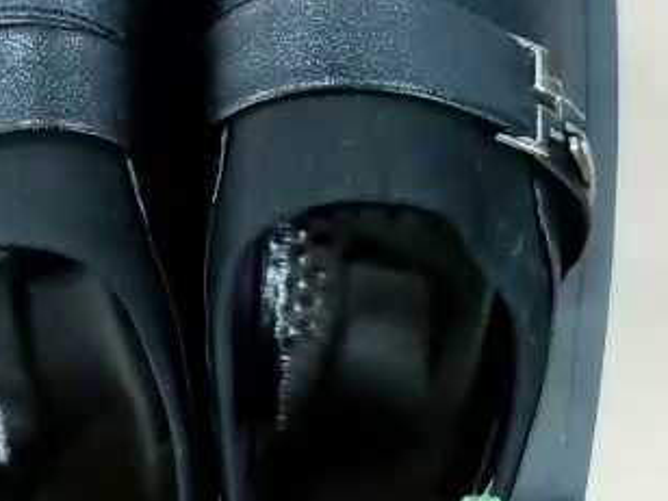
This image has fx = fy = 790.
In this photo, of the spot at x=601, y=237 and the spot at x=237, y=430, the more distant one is the spot at x=601, y=237.
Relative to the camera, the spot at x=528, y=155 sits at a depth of 135 mm.
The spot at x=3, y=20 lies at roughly 130 mm from the camera.
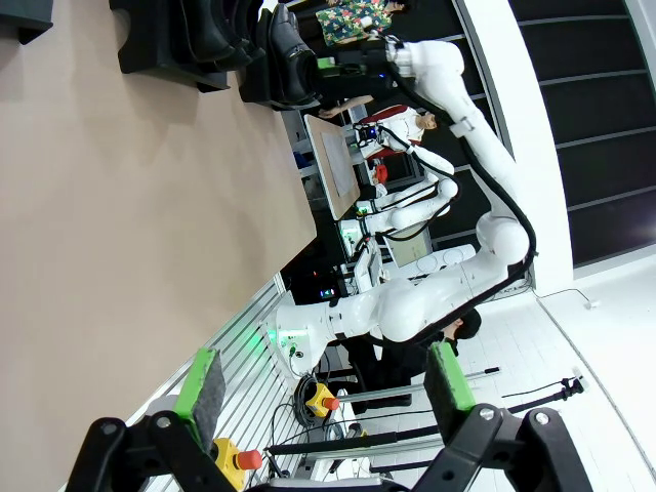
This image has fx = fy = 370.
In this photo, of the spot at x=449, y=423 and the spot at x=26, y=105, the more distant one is the spot at x=26, y=105.
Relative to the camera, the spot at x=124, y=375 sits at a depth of 332 mm.
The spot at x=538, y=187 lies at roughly 3898 mm from the camera.
